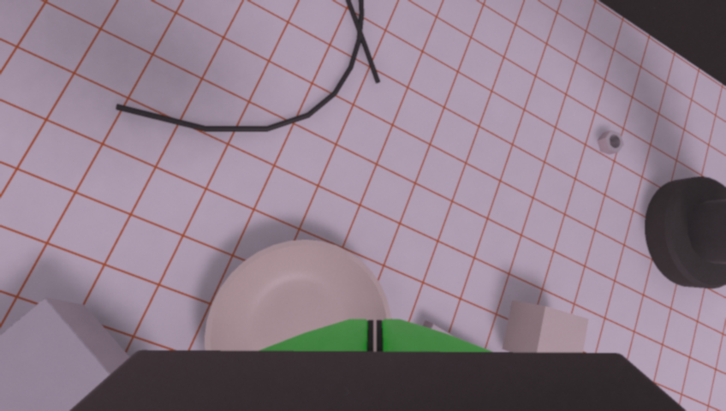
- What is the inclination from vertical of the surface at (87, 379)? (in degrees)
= 72
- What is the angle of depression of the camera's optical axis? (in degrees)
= 72
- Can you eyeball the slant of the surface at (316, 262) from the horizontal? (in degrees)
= 39
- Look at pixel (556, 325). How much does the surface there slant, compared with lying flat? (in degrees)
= 0
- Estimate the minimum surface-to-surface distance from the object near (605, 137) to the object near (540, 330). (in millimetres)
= 134
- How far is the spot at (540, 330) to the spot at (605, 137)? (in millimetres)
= 165
